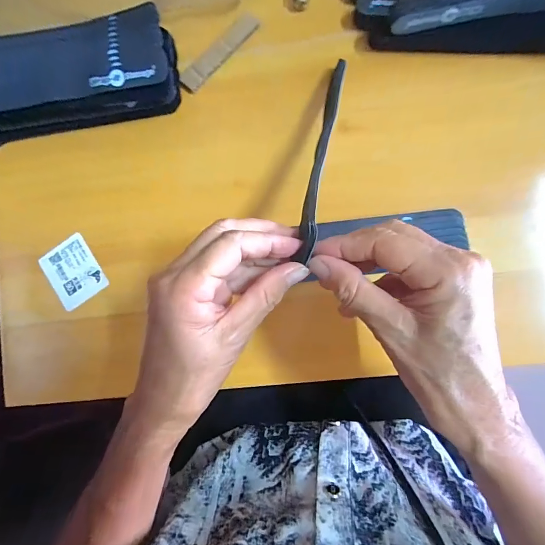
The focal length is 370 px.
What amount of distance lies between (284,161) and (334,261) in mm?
154

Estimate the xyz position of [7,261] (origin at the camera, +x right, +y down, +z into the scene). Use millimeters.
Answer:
(-261, -11, 363)

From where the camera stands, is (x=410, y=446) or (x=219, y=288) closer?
(x=219, y=288)

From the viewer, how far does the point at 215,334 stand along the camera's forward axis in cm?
20.1

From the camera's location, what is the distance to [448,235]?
29.9 centimetres

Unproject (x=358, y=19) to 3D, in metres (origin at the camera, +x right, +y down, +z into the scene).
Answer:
(0.073, -0.217, 0.317)

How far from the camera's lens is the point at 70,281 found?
0.348m

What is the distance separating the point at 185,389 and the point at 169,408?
1.6 cm

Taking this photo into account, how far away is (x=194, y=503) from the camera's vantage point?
28.5cm

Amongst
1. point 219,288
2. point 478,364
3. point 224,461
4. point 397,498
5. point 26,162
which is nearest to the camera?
point 478,364

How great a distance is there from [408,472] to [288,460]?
98mm

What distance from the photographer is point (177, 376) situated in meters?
0.198

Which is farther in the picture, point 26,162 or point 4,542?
point 4,542

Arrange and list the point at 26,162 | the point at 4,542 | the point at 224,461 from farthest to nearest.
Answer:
1. the point at 4,542
2. the point at 26,162
3. the point at 224,461

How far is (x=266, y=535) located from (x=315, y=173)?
243 mm

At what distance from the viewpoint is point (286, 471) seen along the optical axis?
295 millimetres

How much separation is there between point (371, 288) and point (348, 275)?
0.014 m

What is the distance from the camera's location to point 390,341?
19.2cm

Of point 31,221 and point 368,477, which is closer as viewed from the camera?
point 368,477

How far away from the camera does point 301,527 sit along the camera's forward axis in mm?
242

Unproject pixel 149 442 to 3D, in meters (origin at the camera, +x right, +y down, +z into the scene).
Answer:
(-0.070, 0.096, 0.209)

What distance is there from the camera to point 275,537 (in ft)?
0.792

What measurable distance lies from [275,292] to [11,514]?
471 millimetres
